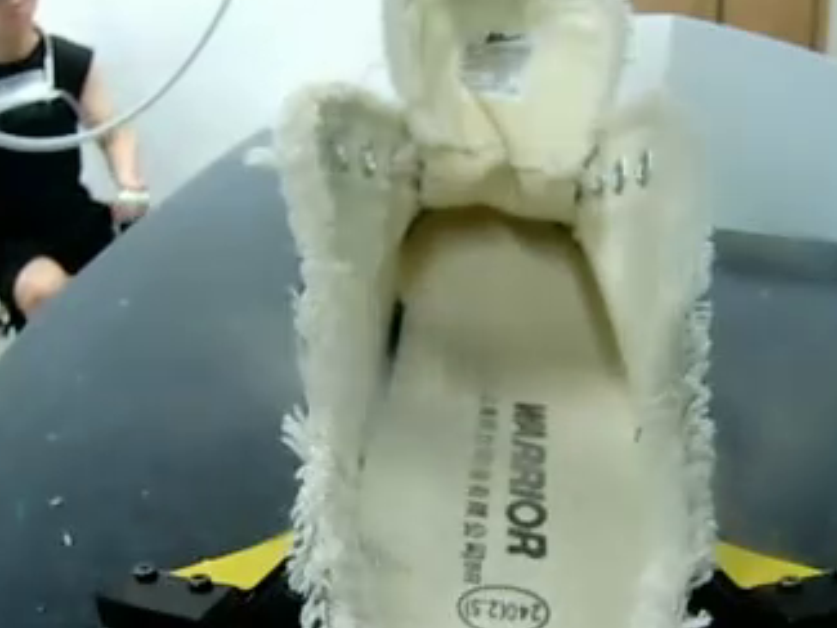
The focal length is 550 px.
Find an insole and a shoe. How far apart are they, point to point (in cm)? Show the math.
Insole: pixel (513, 500), depth ≈ 11.8 cm
Shoe: pixel (503, 425), depth ≈ 13.7 cm
Gap in the image plane ≈ 1.5 cm
Depth gap = 13.7 - 11.8 = 1.9 cm
Straight-line distance = sqrt(gap in the image plane^2 + depth gap^2) = sqrt(1.5^2 + 1.9^2) = 2.4 cm
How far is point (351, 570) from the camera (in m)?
0.078
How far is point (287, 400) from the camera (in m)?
0.174
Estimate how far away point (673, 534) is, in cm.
8.2
